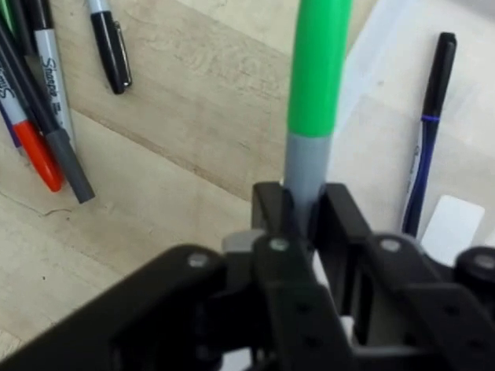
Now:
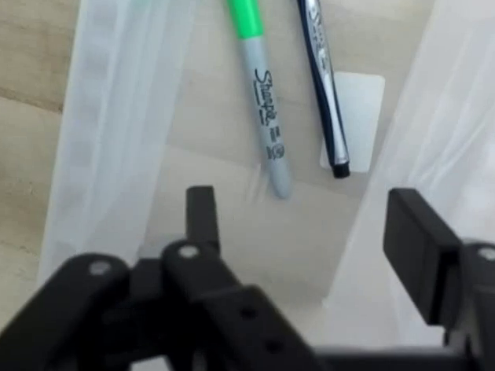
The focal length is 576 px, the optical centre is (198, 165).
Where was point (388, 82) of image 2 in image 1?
[487, 213]
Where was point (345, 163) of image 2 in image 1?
hidden
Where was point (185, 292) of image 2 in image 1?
on the gripper
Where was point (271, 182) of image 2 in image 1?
hidden
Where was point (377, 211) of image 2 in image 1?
hidden
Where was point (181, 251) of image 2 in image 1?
on the gripper
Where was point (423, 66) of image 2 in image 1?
out of view
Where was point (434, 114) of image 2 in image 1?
out of view
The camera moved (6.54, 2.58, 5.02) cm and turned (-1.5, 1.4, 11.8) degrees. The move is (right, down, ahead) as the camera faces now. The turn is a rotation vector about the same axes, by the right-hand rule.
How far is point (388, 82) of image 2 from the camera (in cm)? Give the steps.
In image 1: (487, 213)
Lens distortion: small
Without the rotation = (487, 213) rotated by (1.5, -1.4, -11.8) degrees = (472, 140)
Shift in x = 472 - 388 = 84 px
Pixels from centre = 472 - 198 = 274 px
Depth = (focal length × move right - pixels from centre × move ahead) / shift = (576 × 6.54 - 274 × 5.02) / 84 = (3767.04 - 1375.48) / 84 = 2391.56 / 84 = 28.5 cm
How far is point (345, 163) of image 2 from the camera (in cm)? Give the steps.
In image 1: hidden, so can't triangulate
Depth ≈ 29.1 cm
